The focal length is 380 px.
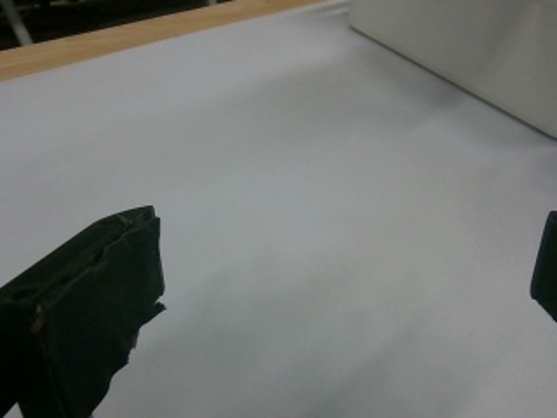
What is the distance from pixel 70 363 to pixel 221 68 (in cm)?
32.6

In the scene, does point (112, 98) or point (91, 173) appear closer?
point (91, 173)

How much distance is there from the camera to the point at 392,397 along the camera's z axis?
169 millimetres

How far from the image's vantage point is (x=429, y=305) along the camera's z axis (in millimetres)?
199

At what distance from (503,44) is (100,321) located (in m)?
0.34

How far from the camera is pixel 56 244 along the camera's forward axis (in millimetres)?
220

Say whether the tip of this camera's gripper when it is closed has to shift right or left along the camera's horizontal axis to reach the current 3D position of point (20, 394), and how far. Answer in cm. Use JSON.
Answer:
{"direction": "left", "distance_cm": 5.9}

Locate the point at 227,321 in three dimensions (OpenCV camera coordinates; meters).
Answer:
(-0.025, 0.056, 0.192)

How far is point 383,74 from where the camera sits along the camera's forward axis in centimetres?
35.5

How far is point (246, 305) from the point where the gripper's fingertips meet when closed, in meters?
0.10

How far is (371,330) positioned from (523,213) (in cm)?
14.4

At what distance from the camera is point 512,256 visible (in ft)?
0.72

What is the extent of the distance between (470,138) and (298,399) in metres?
0.24

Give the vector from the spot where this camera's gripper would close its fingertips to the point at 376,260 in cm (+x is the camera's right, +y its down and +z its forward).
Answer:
(3.8, 2.2, 10.5)

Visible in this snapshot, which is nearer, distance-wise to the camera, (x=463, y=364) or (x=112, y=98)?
(x=463, y=364)

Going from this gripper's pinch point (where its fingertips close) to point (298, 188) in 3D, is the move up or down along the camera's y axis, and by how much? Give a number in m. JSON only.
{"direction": "up", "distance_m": 0.021}

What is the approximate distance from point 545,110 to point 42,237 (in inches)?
14.38

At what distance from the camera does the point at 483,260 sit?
8.60 inches

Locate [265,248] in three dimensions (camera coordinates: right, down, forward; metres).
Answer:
(-0.007, 0.023, 0.220)

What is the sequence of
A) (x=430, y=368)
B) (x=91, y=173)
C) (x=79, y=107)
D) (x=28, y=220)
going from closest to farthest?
(x=430, y=368), (x=28, y=220), (x=91, y=173), (x=79, y=107)

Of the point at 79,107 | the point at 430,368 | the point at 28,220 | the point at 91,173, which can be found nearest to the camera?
the point at 430,368

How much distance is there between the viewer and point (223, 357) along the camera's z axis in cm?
18.0

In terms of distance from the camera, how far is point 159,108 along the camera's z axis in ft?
1.01

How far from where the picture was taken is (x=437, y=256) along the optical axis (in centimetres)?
21.9

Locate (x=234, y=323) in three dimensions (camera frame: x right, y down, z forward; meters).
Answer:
(-0.022, 0.057, 0.191)

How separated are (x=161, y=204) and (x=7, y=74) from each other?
25.0 centimetres
